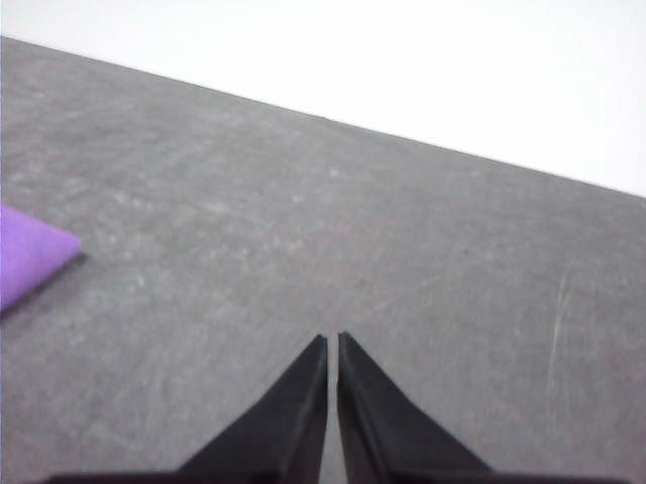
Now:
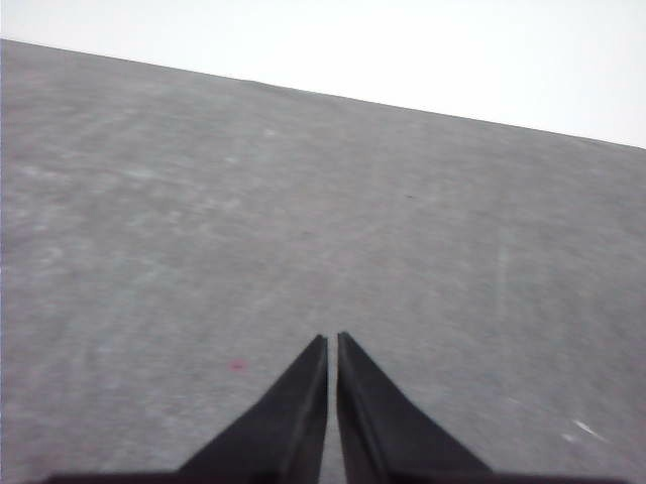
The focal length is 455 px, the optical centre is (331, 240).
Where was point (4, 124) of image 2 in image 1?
[99, 148]
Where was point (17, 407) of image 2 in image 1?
[102, 430]
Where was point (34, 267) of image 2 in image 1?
[122, 294]
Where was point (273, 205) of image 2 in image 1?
[333, 249]
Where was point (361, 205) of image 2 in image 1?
[417, 256]
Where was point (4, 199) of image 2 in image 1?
[98, 223]
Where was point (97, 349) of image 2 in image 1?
[171, 380]
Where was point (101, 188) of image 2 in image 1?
[181, 219]
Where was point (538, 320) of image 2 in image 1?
[586, 399]
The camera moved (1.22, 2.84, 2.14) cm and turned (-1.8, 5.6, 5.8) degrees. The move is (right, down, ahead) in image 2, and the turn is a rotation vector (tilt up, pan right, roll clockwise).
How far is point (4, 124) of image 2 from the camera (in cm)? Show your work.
Match in image 1: (99, 148)
Lens distortion: small
Corrected for the turn = (99, 148) rotated by (1.8, -5.6, -5.8) degrees = (29, 155)
Disparity in y = 155 - 124 = 31 px
Pixels from centre = 155 - 240 = -85 px
Depth = (focal length * move down - pixels from centre * move ahead) / disparity = (455 * 2.84 - (-85) * 2.14) / 31 = (1292.2 - (-181.9)) / 31 = 1474.1 / 31 = 47.6 cm
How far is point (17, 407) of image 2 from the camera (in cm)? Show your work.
Match in image 1: (102, 430)
Lens distortion: small
Corrected for the turn = (102, 430) rotated by (1.8, -5.6, -5.8) degrees = (68, 448)
Disparity in x = 68 - 17 = 51 px
Pixels from centre = 68 - 331 = -263 px
Depth = (focal length * move right - pixels from centre * move ahead) / disparity = (455 * 1.22 - (-263) * 2.14) / 51 = (555.1 - (-562.82)) / 51 = 1117.92 / 51 = 21.9 cm
